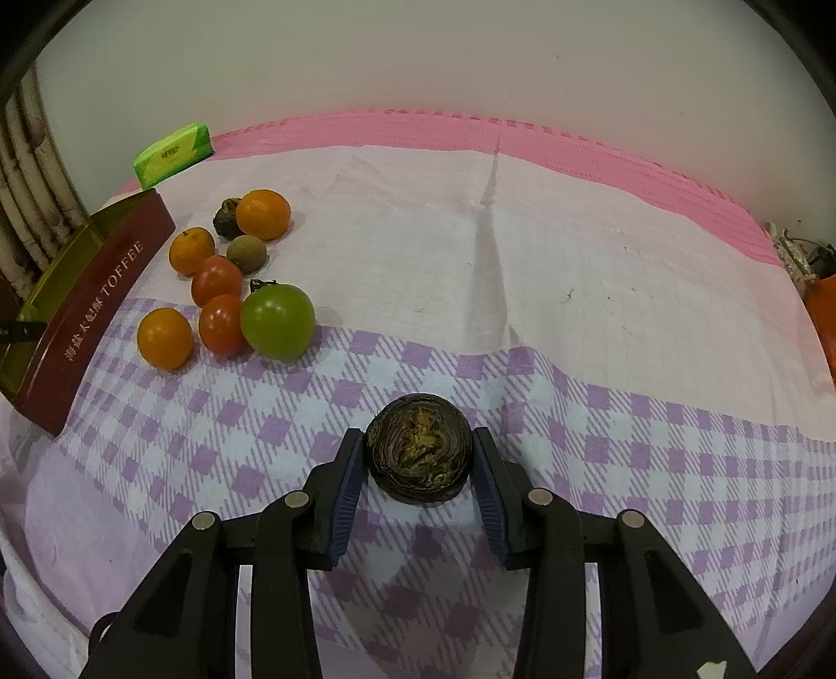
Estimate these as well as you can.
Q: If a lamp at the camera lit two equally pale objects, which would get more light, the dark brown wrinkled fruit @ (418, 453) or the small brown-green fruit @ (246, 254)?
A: the dark brown wrinkled fruit
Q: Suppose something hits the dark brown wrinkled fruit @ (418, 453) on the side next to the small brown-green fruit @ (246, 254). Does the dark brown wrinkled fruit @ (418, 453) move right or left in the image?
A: right
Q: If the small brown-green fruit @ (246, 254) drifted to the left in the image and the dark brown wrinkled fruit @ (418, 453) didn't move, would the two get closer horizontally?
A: no
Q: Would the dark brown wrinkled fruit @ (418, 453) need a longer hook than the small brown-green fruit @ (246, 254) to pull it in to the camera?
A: no
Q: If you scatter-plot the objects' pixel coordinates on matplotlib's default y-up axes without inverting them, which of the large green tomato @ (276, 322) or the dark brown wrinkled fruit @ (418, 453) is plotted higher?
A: the dark brown wrinkled fruit
